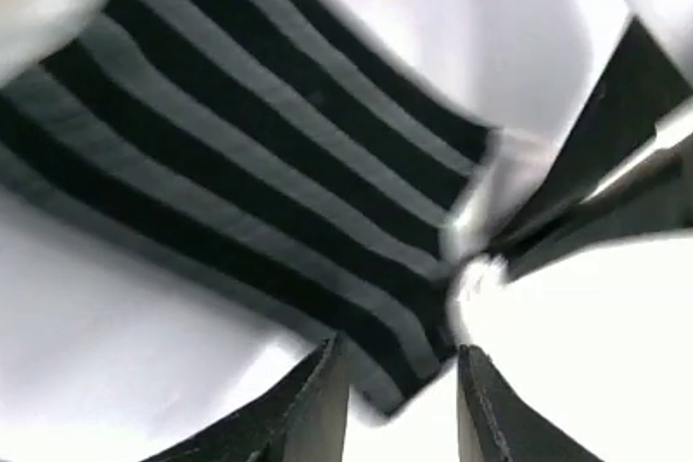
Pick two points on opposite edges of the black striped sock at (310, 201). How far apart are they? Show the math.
Physical size ≈ 12.0 cm
Edges: (90, 25), (444, 308)
Apparent size = √((444 - 90)² + (308 - 25)²) = 453 px
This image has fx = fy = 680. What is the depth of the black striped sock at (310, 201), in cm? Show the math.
Distance from the camera = focal length × physical size / apparent size = 680 × 12.0 / 453 = 18.0 cm
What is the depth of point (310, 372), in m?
0.120
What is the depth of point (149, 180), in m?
0.159
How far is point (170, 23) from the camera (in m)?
0.157
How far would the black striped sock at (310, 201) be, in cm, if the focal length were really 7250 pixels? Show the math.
Distance from the camera = focal length × physical size / apparent size = 7250 × 12.0 / 453 = 192.1 cm
